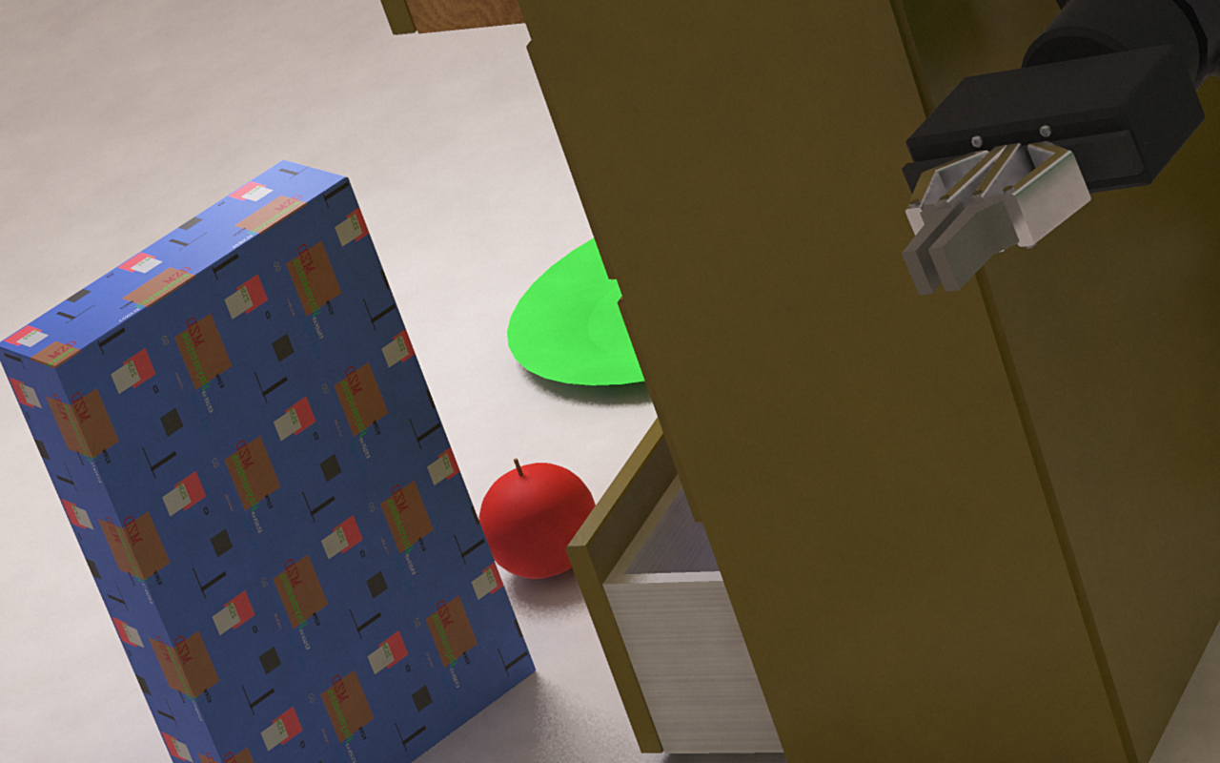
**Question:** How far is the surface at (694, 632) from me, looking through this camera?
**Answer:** About 2.2 m.

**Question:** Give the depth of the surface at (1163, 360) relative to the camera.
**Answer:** About 2.2 m.

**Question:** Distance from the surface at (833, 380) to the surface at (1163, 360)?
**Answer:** About 0.2 m.

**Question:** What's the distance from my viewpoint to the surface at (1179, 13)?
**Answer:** About 2.0 m.

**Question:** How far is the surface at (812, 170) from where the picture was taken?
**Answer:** About 2.0 m.

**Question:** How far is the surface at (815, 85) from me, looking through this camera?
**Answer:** About 2.0 m.

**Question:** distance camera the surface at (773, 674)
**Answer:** About 2.2 m.

